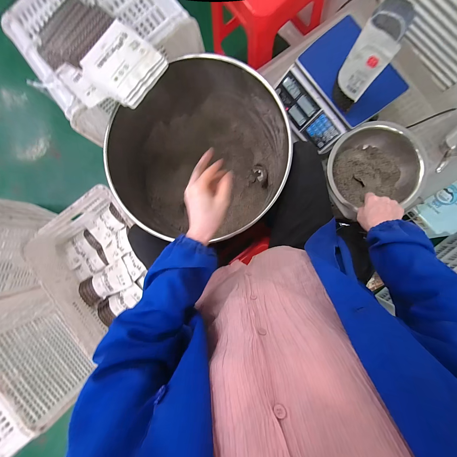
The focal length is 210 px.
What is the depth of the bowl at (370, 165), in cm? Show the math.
Opposite edges: (326, 171), (426, 171)
True size ~ 30.9 cm
Size in pixels = 426 - 326 = 100 px
Distance = focal length * true size / size in pixels = 210 * 30.9 / 100 = 64.9 cm
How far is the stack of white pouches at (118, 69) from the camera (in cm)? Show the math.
Opposite edges: (95, 43), (151, 88)
True size ~ 17.0 cm
Size in pixels = sqrt((151 - 95)**2 + (88 - 43)**2) = 72 px
Distance = focal length * true size / size in pixels = 210 * 17.0 / 72 = 49.6 cm
